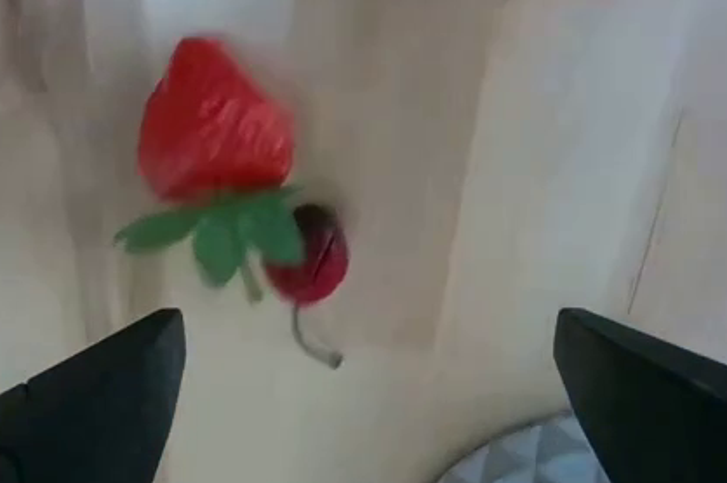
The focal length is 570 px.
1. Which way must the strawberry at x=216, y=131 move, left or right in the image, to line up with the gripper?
Right.
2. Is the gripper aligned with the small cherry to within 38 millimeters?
Yes.
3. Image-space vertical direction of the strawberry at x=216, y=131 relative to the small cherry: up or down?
Up.
